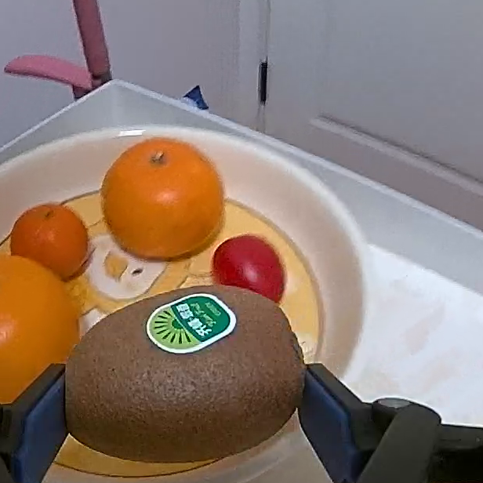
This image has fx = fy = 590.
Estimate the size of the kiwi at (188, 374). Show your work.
Physical span: about 5.3 cm
Opposite edges: (66, 381), (303, 368)
Span in the image = sqrt((303 - 66)^2 + (381 - 368)^2) = 237 px
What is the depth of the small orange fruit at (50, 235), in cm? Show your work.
Physical span: about 3.6 cm
Opposite edges: (18, 219), (87, 254)
Span in the image = sqrt((87 - 18)^2 + (254 - 219)^2) = 77 px
Depth = focal length * physical span / span in the image = 590 * 3.6 / 77 = 27.6 cm
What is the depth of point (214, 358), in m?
0.12
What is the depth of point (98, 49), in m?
0.49
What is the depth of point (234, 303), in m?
0.13
